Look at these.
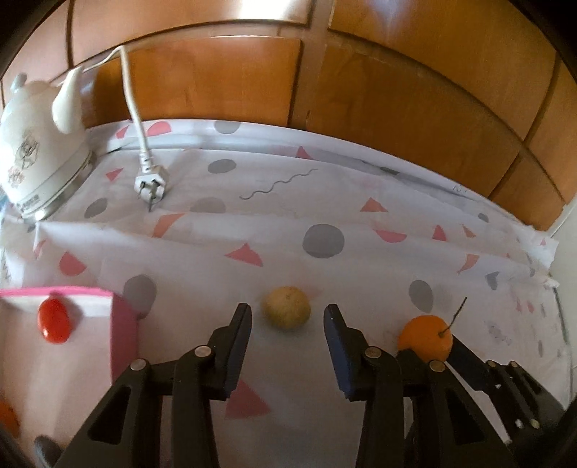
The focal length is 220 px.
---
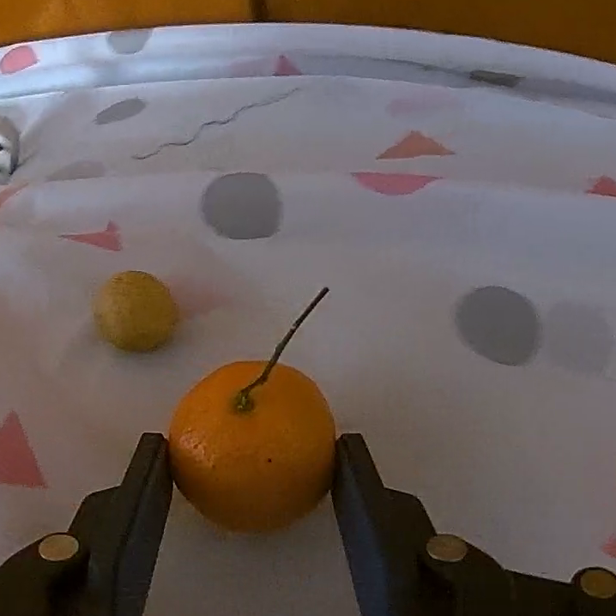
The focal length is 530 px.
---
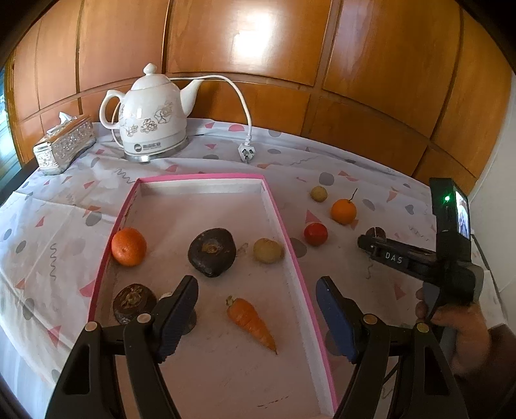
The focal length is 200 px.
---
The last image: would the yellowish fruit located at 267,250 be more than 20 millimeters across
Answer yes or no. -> yes
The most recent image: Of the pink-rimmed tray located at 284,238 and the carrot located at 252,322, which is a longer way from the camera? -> the pink-rimmed tray
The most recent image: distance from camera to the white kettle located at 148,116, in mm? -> 279 millimeters
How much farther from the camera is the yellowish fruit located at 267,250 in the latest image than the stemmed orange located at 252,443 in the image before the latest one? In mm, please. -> 93 millimeters
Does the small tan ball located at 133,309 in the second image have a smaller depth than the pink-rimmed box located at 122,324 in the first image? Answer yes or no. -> no
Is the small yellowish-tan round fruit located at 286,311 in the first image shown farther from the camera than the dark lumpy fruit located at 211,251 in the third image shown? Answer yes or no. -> no
